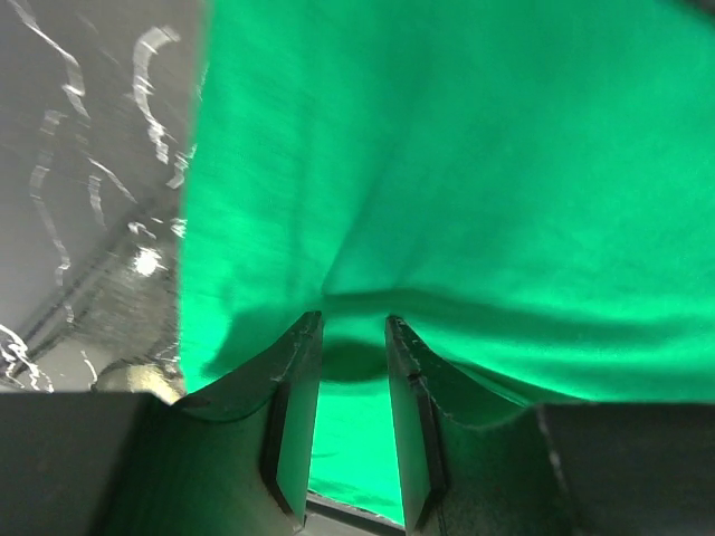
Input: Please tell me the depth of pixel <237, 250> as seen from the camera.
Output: Estimated at 6.0 inches.
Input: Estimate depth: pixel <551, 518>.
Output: 1.4 inches or so.
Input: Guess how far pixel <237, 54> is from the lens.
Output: I'd estimate 4.2 inches.
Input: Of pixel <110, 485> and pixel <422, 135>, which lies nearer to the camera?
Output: Pixel <110, 485> is nearer the lens.
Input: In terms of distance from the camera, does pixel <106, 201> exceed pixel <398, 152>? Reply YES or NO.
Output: YES
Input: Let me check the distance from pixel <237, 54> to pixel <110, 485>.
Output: Approximately 4.1 inches.
